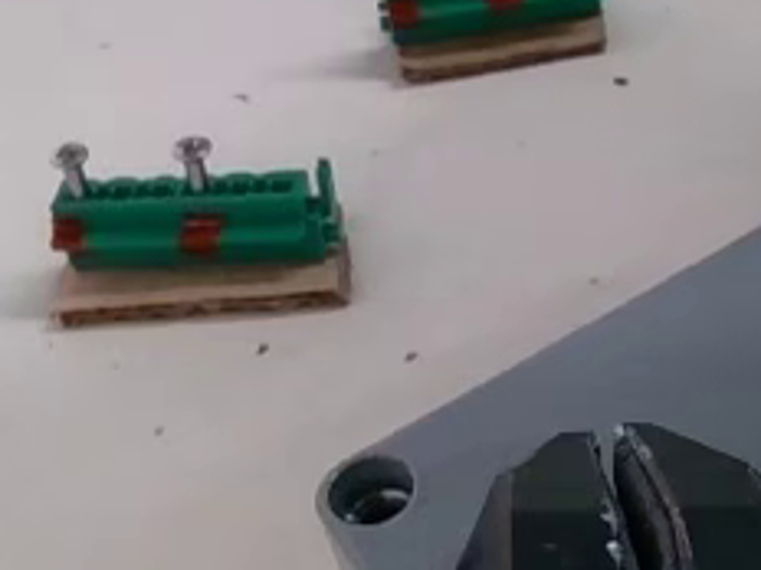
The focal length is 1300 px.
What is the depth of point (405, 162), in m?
0.250
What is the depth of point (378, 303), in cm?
22.1
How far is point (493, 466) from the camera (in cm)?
11.9
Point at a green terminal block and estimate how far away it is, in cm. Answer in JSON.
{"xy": [201, 221], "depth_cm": 21.8}
